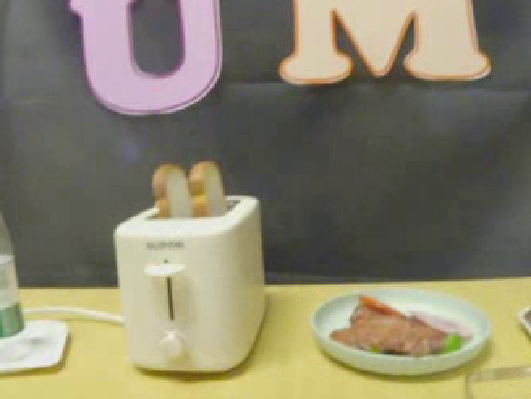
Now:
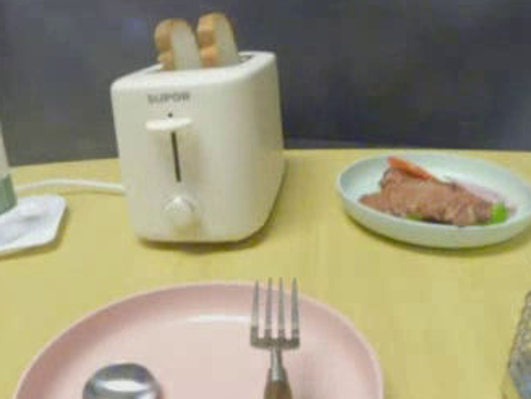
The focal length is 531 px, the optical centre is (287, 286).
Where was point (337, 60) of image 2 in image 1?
[316, 192]
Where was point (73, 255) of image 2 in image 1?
[76, 377]
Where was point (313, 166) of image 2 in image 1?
[291, 302]
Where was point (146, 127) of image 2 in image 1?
[144, 271]
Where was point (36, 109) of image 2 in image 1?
[42, 233]
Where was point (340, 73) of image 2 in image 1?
[319, 204]
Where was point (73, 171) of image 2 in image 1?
[77, 298]
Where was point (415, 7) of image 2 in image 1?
[386, 142]
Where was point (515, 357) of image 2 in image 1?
out of view
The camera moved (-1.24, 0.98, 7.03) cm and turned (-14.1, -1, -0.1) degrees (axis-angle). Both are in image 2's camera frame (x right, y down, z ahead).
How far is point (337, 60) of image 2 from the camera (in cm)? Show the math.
Match in image 1: (316, 192)
Lens distortion: too large to triangulate
Depth ≈ 74.3 cm
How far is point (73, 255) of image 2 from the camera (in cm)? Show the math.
Match in image 1: (76, 377)
Lens distortion: too large to triangulate
Depth ≈ 49.4 cm
